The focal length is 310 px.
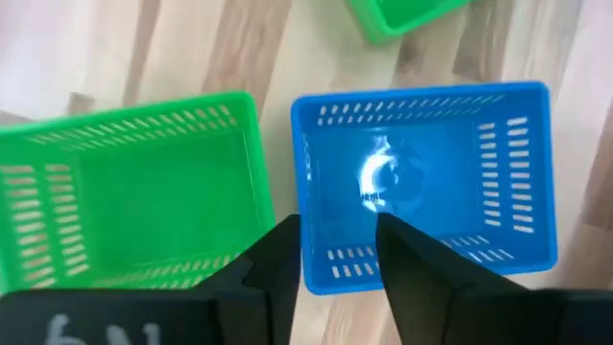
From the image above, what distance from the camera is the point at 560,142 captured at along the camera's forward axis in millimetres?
253

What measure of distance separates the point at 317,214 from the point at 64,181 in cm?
18.4

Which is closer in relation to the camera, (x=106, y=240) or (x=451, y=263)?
(x=451, y=263)

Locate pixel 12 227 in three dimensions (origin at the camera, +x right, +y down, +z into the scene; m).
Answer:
(-0.171, 0.031, 0.176)

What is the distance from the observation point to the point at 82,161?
22.7 cm

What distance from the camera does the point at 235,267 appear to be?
0.066 m

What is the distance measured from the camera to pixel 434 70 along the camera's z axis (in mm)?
246

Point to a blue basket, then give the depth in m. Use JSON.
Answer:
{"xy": [427, 182], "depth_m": 0.245}

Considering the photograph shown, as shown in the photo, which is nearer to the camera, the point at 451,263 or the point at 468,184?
the point at 451,263

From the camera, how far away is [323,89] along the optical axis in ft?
0.791

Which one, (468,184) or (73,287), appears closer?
(73,287)

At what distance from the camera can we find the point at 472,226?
0.246 m

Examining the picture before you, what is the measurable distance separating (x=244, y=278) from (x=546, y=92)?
0.214 metres

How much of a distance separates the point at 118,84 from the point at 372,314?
10.46 inches

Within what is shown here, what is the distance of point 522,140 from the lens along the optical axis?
0.208m

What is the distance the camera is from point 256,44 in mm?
238

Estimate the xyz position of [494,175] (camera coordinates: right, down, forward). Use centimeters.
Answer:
(14.2, 0.2, 23.4)

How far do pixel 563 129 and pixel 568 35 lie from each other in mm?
78
